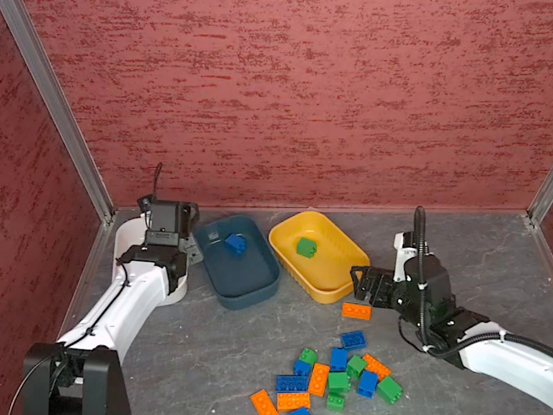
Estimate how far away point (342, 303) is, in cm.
104.1
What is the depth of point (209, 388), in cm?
92.5
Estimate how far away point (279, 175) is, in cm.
117.8
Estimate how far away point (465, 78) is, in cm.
96.1
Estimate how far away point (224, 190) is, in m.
1.224
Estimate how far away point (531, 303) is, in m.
1.058
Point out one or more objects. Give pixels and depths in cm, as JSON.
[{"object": "green lego", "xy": [388, 387], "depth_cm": 89.9}, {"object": "blue lego", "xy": [350, 340], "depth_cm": 97.5}, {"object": "blue lego brick in teal bin", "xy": [235, 243], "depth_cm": 114.5}, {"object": "blue lego", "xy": [338, 358], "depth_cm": 94.8}, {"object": "orange lego middle flat", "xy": [286, 401], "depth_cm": 88.7}, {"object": "dark teal plastic bin", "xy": [263, 271], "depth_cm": 110.0}]
